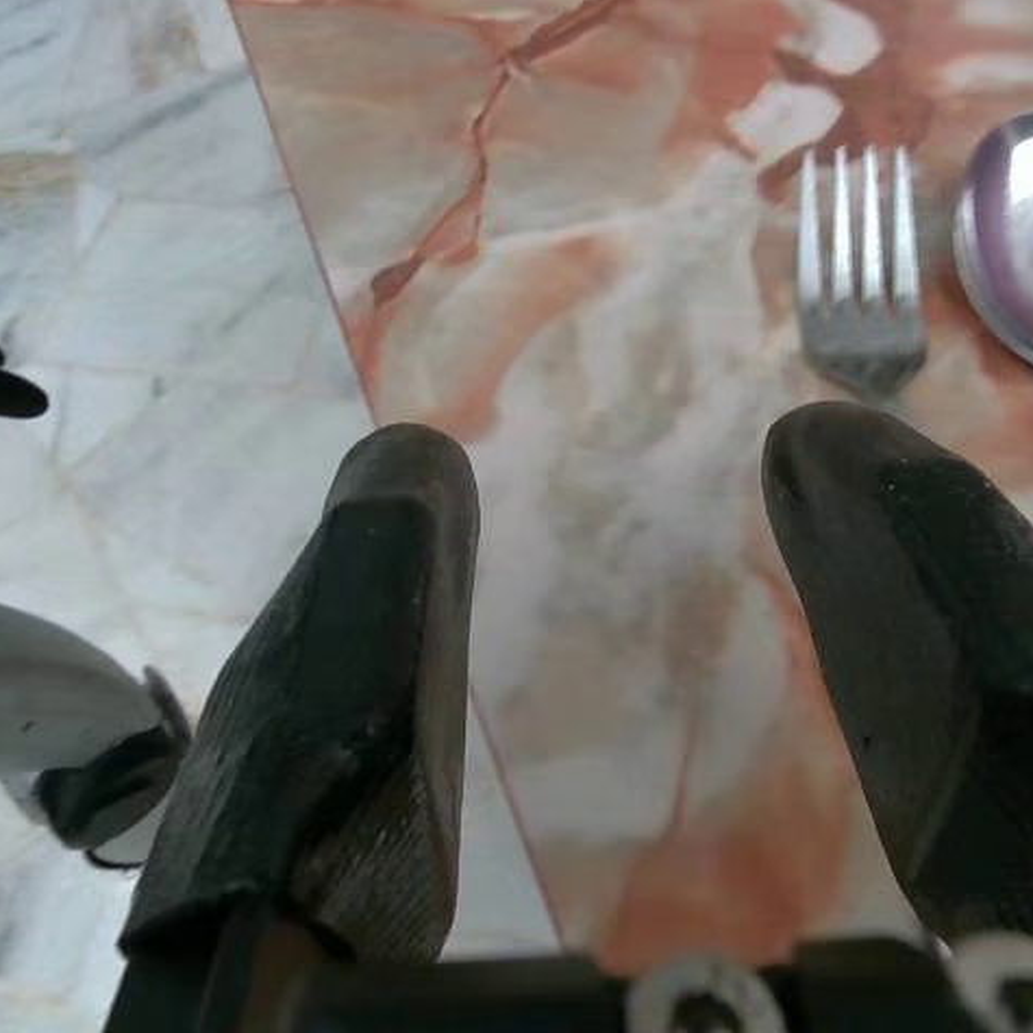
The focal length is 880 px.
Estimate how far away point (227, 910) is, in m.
0.062
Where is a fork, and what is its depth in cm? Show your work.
Location: (862, 333)
Endpoints: (798, 280), (919, 269)
Apparent size = √((919 - 798)² + (280 - 269)²) = 121 px
True size ≈ 2.4 cm
Distance = focal length · true size / apparent size = 880 · 2.4 / 121 = 17.5 cm
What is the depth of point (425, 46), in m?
0.257
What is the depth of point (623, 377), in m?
0.180
